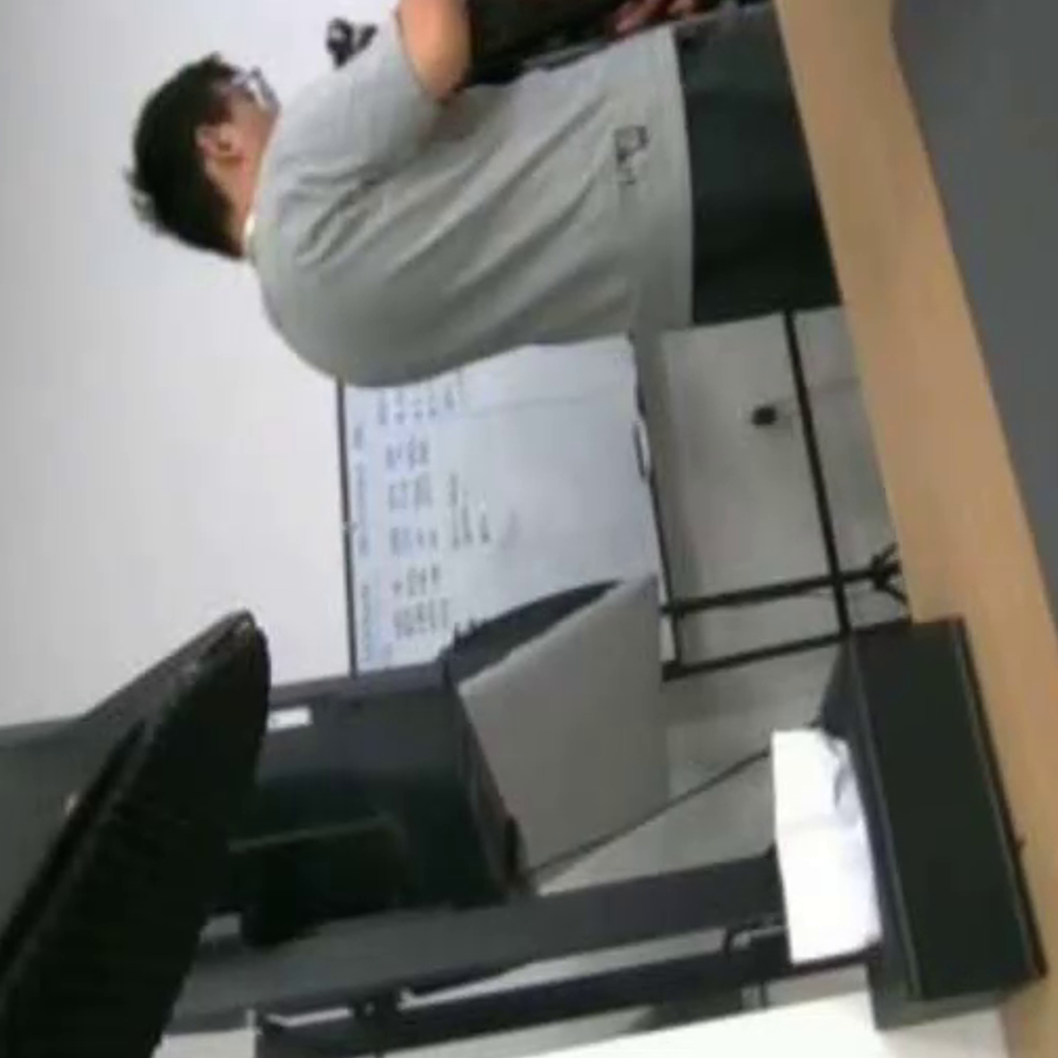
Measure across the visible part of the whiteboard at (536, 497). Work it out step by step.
Physical size ≈ 94.0 cm
Edges: (347, 524), (647, 482)
Size in the image = √((647 − 347)² + (524 − 482)²) = 303 px
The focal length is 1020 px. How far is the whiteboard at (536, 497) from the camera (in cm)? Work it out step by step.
Distance from the camera = focal length × physical size / size in the image = 1020 × 94.0 / 303 = 316.4 cm
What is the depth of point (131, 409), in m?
3.398
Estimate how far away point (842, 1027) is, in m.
0.782
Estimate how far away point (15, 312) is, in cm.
350.2
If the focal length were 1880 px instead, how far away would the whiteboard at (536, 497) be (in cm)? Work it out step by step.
Distance from the camera = focal length × physical size / size in the image = 1880 × 94.0 / 303 = 583.2 cm
